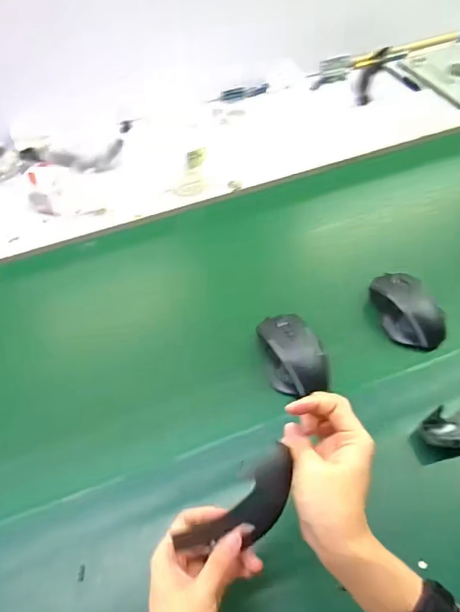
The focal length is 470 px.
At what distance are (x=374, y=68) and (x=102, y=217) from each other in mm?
626

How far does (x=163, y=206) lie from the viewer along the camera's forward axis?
0.786 metres

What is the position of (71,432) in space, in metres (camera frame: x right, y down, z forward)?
(-0.362, 0.293, 1.030)

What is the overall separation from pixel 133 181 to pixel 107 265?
235mm

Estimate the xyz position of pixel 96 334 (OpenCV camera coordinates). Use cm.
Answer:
(-29.4, 7.1, 102.4)

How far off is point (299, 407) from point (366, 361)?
0.974ft

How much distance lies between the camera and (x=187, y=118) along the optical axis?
3.073ft

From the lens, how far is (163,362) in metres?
1.082

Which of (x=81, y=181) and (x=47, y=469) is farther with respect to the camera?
(x=47, y=469)

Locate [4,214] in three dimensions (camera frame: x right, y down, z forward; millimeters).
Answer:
(-362, -138, 767)

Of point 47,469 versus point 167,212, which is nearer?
point 167,212

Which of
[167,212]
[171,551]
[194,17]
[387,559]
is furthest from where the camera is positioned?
[194,17]

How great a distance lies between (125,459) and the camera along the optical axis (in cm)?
107.1

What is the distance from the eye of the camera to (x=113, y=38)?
0.962m

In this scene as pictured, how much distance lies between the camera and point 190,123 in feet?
2.995

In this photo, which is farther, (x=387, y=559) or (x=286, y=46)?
(x=286, y=46)

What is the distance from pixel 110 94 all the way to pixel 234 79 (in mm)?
252

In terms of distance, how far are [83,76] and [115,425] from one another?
0.730 m

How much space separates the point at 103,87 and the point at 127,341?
51.6 centimetres

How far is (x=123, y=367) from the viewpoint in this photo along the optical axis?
106.2 centimetres

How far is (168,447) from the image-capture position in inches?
43.42

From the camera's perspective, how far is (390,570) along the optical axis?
0.314 m

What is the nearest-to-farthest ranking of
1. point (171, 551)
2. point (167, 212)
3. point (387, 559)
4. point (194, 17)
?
1. point (387, 559)
2. point (171, 551)
3. point (167, 212)
4. point (194, 17)
